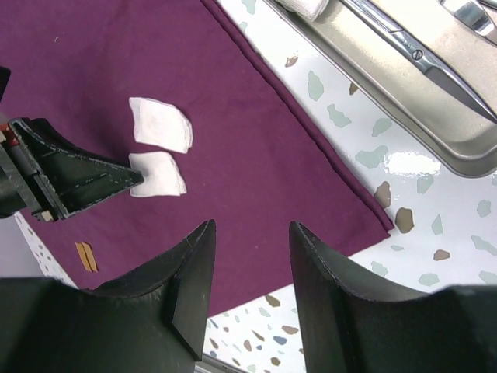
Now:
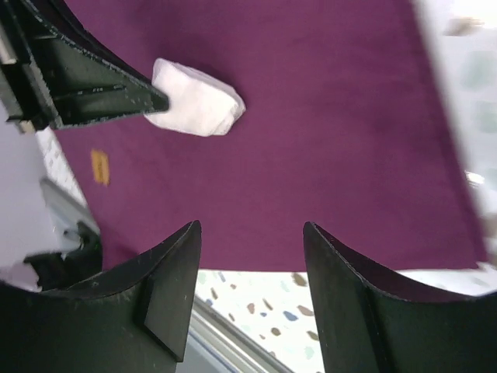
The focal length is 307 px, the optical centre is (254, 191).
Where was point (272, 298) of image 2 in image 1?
[260, 328]
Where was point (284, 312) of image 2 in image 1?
[274, 338]
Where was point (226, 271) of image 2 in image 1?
[215, 316]
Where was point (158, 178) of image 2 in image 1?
[135, 249]
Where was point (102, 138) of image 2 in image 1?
[81, 230]
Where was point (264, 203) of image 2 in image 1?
[220, 241]
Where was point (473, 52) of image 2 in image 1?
[307, 77]
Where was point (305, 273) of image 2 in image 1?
[275, 293]
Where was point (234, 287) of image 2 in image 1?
[226, 329]
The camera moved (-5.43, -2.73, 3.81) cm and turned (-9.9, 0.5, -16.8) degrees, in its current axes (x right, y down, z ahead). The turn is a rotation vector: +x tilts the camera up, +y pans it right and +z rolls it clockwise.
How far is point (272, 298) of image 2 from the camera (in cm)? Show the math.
Same point in image 1: (260, 328)
Lens distortion: small
With the camera's turn undone = (260, 328) rotated by (9.9, -0.5, 16.8) degrees = (227, 265)
Shift in x = 227 - 272 = -45 px
Pixels from centre = 227 - 254 = -27 px
Depth = (focal length * move right - pixels from centre * move ahead) / shift = (307 * (-5.43) - (-27) * 3.81) / (-45) = (-1667.01 - (-102.87)) / (-45) = -1564.14 / (-45) = 34.8 cm
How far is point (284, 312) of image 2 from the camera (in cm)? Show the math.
Same point in image 1: (274, 338)
Lens distortion: small
With the camera's turn undone = (274, 338) rotated by (9.9, -0.5, 16.8) degrees = (237, 277)
Shift in x = 237 - 284 = -47 px
Pixels from centre = 237 - 254 = -17 px
Depth = (focal length * move right - pixels from centre * move ahead) / shift = (307 * (-5.43) - (-17) * 3.81) / (-47) = (-1667.01 - (-64.77)) / (-47) = -1602.24 / (-47) = 34.1 cm
